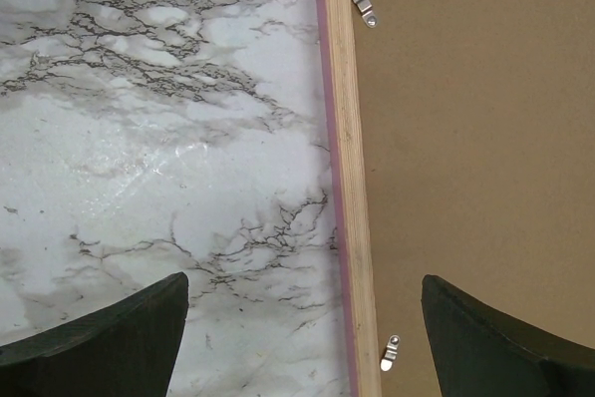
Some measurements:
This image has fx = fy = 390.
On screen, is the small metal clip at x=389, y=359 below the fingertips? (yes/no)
Yes.

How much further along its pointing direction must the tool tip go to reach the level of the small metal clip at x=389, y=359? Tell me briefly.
0.9 in or so.

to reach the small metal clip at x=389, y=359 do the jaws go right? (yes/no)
yes

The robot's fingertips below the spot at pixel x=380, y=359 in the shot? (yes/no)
No.

